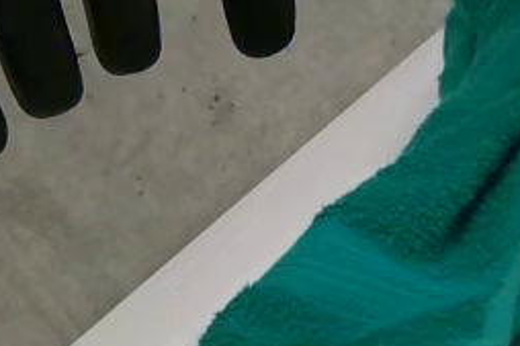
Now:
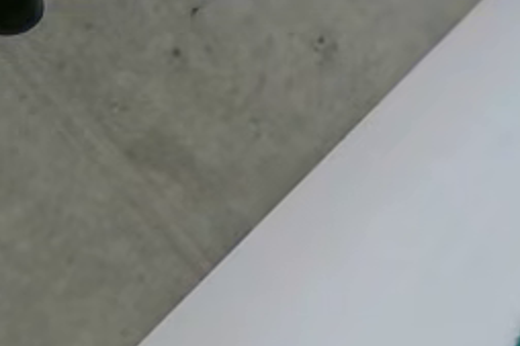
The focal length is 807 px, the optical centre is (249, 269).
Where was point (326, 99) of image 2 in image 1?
[219, 160]
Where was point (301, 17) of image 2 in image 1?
[197, 72]
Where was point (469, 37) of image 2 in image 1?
[373, 105]
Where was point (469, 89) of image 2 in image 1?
[361, 154]
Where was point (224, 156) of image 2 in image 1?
[101, 213]
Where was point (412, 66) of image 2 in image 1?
[315, 133]
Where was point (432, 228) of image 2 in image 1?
hidden
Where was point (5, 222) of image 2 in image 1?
out of view
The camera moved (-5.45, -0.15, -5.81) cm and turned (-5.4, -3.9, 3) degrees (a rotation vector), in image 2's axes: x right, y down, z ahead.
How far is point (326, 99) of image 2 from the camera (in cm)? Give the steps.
Same point in image 1: (219, 160)
Lens distortion: small
With the camera's turn undone = (219, 160) rotated by (5.4, 3.9, -3) degrees = (266, 82)
Shift in x = 266 − 326 = -60 px
Pixels from centre = 266 − 249 = 17 px
Depth = (focal length × move right − pixels from centre × move ahead) / shift = (807 × (-5.45) − 17 × (-5.81)) / (-60) = (-4398.15 − (-98.77)) / (-60) = -4299.38 / (-60) = 71.7 cm
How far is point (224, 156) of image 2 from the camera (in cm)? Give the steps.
Same point in image 1: (101, 213)
Lens distortion: small
With the camera's turn undone = (101, 213) rotated by (5.4, 3.9, -3) degrees = (151, 143)
Shift in x = 151 − 224 = -73 px
Pixels from centre = 151 − 249 = -98 px
Depth = (focal length × move right − pixels from centre × move ahead) / shift = (807 × (-5.45) − (-98) × (-5.81)) / (-73) = (-4398.15 − 569.38) / (-73) = -4967.53 / (-73) = 68.0 cm
